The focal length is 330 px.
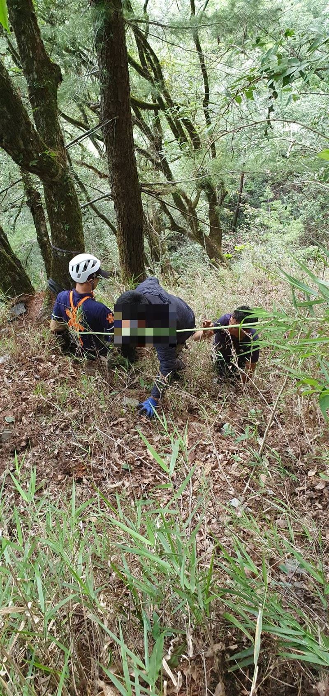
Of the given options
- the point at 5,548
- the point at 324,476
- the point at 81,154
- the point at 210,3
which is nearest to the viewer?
the point at 5,548

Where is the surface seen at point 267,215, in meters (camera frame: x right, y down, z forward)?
(3.69, -4.78, 11.81)

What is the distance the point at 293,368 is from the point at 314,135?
184 inches

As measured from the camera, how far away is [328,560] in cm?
169

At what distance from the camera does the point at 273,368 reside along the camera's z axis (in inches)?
121

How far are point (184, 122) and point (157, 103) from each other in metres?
0.80

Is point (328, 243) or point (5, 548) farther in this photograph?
point (328, 243)

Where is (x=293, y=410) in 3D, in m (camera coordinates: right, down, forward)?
(1.03, 0.50, 2.63)

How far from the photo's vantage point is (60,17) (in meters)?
4.67

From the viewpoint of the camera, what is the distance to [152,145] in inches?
319

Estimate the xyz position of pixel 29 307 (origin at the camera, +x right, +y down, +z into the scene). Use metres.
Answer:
(-2.06, -0.62, 5.02)

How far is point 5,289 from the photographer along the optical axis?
510 cm

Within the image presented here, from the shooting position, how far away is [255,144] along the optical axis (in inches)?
199

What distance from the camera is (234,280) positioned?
6.12 metres

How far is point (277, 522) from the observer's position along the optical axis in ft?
6.64

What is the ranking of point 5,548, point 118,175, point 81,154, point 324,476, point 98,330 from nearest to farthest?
point 5,548, point 324,476, point 98,330, point 118,175, point 81,154

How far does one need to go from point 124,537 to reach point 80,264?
2.56m

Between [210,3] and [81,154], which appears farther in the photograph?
[81,154]

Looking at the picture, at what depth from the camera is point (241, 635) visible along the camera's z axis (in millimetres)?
1299

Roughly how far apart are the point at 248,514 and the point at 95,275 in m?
2.66

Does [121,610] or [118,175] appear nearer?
[121,610]

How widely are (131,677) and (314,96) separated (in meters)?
9.88

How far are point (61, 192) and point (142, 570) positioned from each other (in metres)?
4.06
